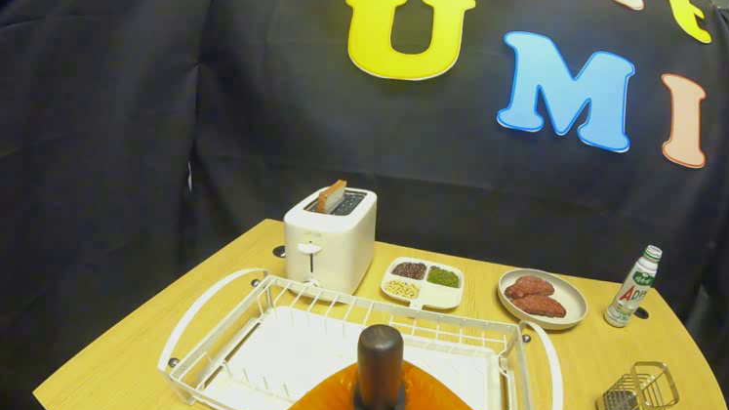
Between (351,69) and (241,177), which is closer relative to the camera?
(351,69)

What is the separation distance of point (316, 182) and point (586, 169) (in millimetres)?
701

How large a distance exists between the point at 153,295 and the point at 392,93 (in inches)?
37.67

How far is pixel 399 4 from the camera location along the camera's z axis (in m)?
0.67

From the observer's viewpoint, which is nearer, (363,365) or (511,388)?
(363,365)

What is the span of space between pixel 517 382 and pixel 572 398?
3.64 inches

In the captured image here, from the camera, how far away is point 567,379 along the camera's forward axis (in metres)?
0.34

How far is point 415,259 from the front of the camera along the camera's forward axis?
27.10 inches

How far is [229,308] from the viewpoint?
465mm

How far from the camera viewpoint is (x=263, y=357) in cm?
36.8

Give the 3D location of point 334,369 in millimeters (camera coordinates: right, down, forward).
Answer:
(-43, 243, 364)

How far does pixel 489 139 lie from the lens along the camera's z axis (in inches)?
27.98

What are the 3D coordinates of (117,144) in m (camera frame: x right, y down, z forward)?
(-0.644, -0.202, 0.639)

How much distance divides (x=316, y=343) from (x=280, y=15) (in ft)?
3.05

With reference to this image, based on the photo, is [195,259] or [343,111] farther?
[195,259]

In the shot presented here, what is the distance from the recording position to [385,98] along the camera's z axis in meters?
0.75

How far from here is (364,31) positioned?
0.71 metres

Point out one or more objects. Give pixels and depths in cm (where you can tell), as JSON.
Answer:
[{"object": "small bottle", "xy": [632, 286], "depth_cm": 43.0}, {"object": "small wire basket", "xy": [634, 401]}, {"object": "white toaster", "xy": [330, 240], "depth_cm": 47.7}, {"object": "white wire dish rack", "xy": [218, 333]}, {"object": "spoon", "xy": [380, 360], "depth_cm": 8.7}, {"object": "wooden table", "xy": [115, 401]}]
